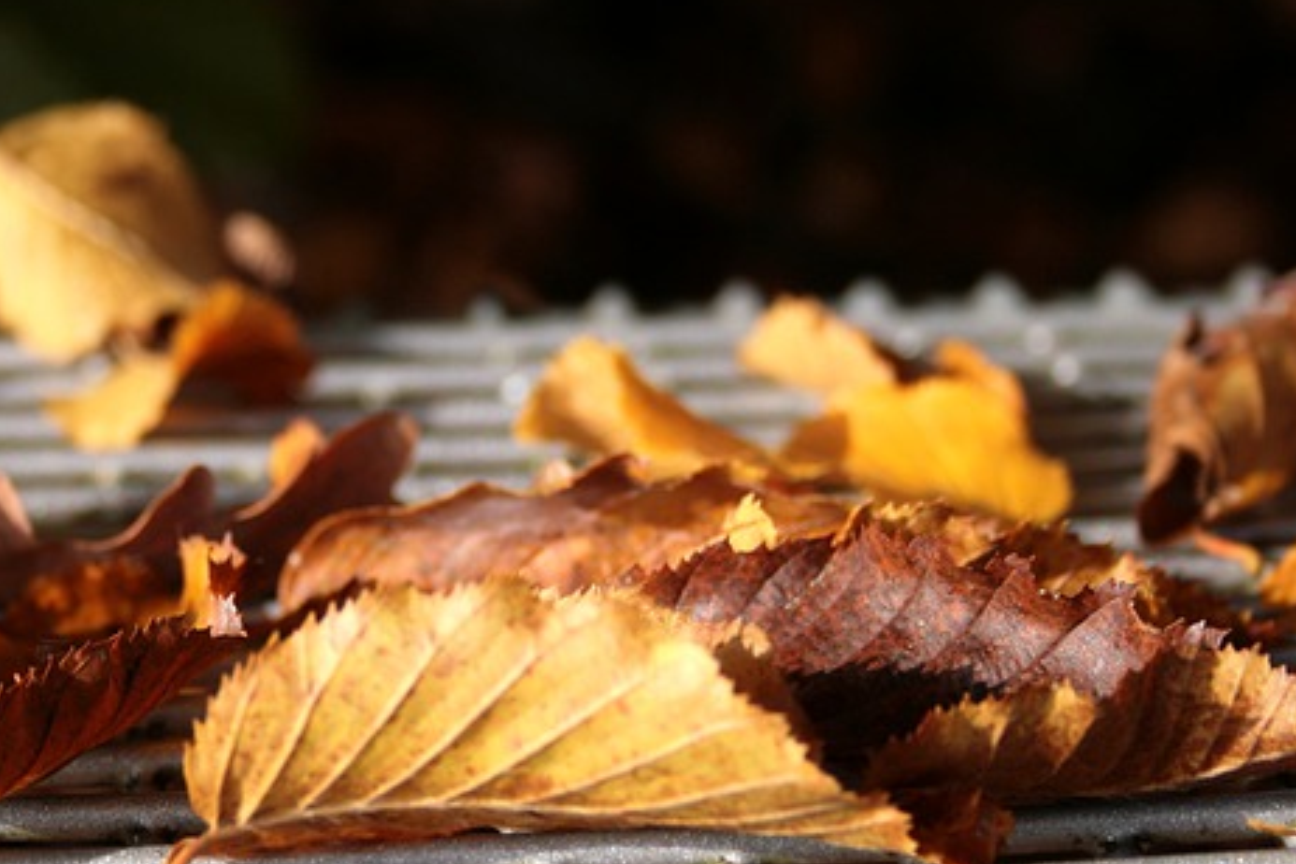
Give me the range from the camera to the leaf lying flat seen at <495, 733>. 12.5 in
